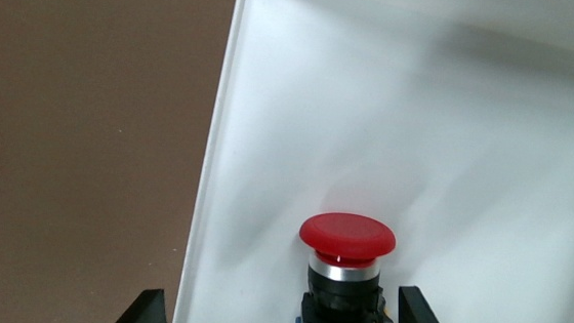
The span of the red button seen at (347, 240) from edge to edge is 3.7cm.
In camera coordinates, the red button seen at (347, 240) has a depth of 15.1cm.
